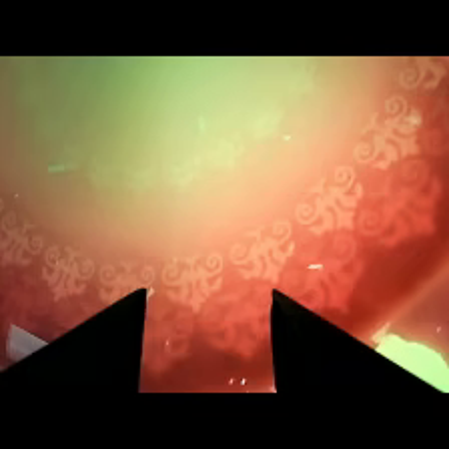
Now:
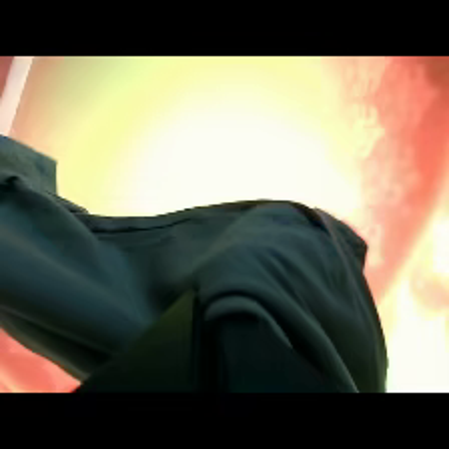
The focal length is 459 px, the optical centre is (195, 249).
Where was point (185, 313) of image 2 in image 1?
on the gripper
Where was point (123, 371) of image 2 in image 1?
on the gripper
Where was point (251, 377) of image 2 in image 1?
on the gripper
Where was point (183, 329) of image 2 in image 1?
on the gripper
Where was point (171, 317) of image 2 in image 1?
on the gripper
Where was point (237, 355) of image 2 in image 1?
on the gripper
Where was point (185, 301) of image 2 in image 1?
on the gripper
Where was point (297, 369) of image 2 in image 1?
on the gripper
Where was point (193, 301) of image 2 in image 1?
on the gripper
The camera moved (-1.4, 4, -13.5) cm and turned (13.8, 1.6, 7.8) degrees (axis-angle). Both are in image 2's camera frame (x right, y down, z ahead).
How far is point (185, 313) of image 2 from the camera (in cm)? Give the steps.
Match in image 1: it moves with the camera, so can't triangulate
Estimated depth ≈ 14.2 cm
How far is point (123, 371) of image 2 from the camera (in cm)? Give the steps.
Match in image 1: it moves with the camera, so can't triangulate
Estimated depth ≈ 10.5 cm
